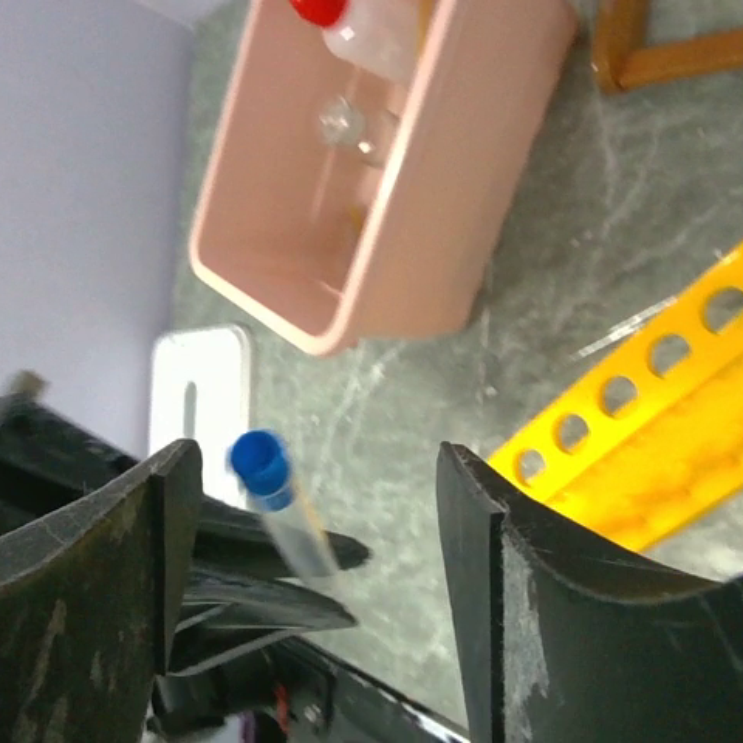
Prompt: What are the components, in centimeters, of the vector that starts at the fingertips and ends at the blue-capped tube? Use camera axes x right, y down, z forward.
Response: -1.4, 0.2, 0.6

